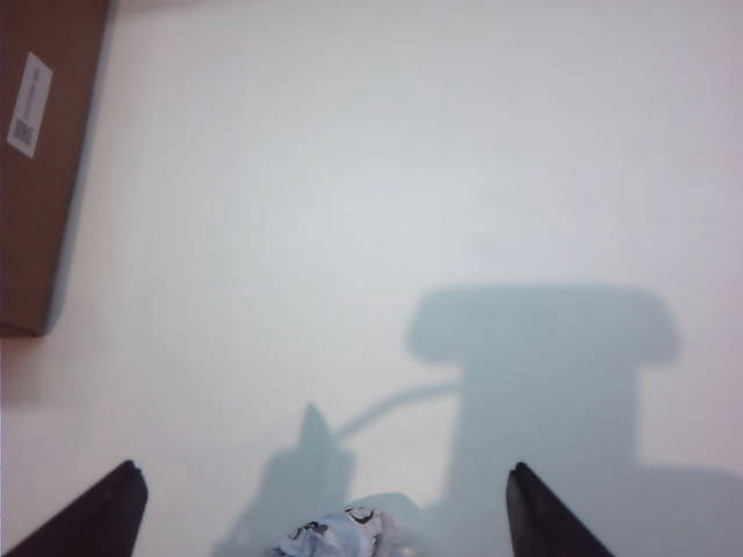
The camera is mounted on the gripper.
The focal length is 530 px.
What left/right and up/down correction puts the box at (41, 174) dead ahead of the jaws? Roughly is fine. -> 13 cm left, 0 cm up.
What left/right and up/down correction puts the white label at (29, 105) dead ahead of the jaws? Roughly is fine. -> 14 cm left, 3 cm up.
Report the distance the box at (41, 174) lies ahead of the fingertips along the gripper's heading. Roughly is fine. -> 14 cm.
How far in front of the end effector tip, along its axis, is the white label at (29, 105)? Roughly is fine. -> 15 cm.
